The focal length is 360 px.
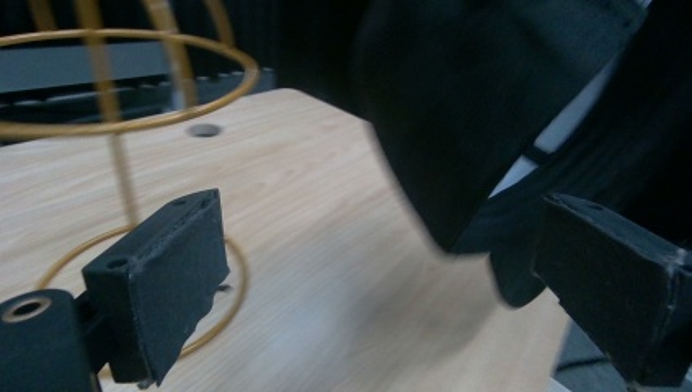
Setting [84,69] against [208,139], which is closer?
[208,139]

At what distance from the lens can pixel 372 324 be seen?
297 mm

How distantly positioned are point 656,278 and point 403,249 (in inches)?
12.68

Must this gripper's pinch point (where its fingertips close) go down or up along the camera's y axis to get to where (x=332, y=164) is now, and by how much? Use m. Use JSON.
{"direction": "up", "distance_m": 0.053}

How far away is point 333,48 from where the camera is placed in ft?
5.218

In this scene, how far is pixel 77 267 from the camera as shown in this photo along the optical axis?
0.302m

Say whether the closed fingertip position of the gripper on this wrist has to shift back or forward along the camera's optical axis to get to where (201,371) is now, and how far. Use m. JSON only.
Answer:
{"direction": "forward", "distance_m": 0.132}

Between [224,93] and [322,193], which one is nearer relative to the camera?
[322,193]

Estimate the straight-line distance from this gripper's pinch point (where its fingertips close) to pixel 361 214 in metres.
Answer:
0.307

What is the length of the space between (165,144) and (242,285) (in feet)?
0.925

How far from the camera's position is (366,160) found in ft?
1.739

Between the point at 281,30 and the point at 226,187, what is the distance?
1.303 m

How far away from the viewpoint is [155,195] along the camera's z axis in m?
0.398

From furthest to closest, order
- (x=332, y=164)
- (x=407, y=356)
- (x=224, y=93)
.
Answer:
(x=224, y=93)
(x=332, y=164)
(x=407, y=356)

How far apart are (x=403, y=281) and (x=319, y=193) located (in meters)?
0.161

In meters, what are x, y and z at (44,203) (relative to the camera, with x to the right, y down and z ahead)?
(-0.311, 0.007, 0.362)

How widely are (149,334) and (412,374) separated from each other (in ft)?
0.796

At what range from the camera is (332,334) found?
28.4 cm

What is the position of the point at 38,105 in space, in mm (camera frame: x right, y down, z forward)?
(-1526, -452, 1742)

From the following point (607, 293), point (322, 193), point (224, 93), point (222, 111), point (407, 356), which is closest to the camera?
point (607, 293)

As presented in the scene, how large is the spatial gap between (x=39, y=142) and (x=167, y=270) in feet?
1.733

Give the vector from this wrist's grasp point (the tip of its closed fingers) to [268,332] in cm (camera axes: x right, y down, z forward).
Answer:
(-7.1, 9.9, 16.4)

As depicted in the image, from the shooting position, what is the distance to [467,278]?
1.166 feet

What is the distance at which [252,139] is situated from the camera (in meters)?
0.535

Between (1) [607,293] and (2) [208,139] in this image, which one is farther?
(2) [208,139]

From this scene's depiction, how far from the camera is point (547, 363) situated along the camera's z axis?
28.7 centimetres

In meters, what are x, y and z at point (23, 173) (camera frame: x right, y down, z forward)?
(-0.364, -0.025, 0.396)
